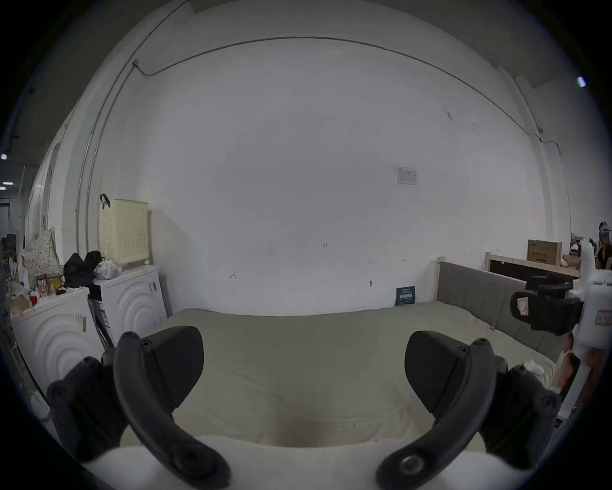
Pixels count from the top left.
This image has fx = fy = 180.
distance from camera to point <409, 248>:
1.23 metres
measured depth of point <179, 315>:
1.03 metres
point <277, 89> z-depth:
1.10 metres
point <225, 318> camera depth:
1.07 metres
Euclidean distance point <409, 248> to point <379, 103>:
1.22 metres
